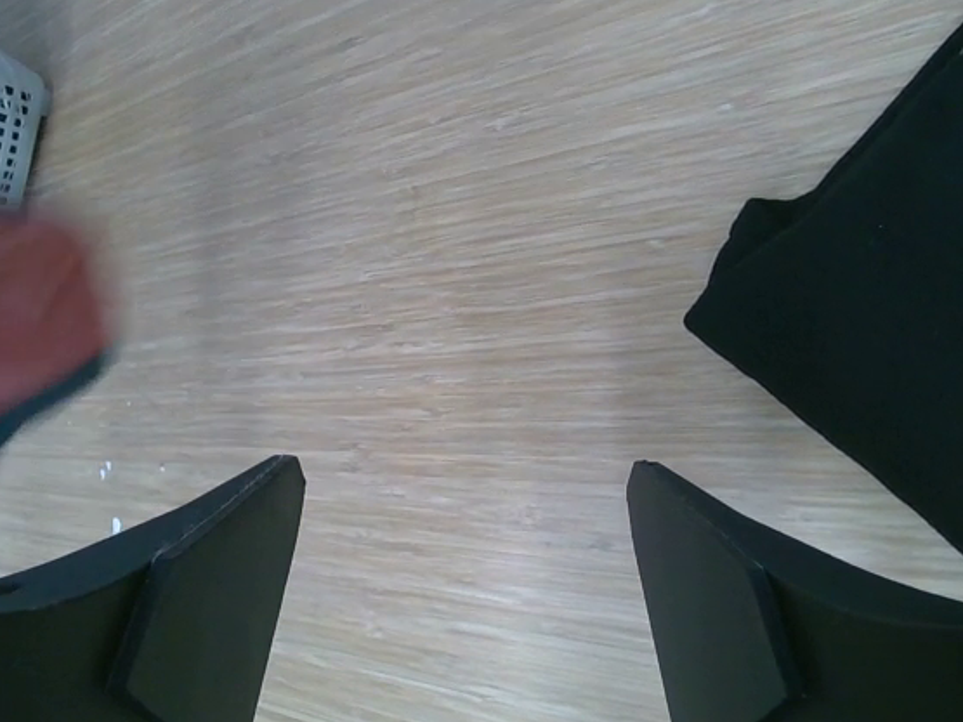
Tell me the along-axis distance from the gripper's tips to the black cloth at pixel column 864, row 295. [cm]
9.2 cm from the fingertips.
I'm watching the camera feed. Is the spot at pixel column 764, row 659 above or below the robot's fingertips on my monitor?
In the 2D image, the spot at pixel column 764, row 659 is below the robot's fingertips.
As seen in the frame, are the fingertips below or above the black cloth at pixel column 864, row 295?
The fingertips appear below the black cloth at pixel column 864, row 295 in the frame.
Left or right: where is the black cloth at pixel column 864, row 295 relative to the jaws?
The black cloth at pixel column 864, row 295? right.
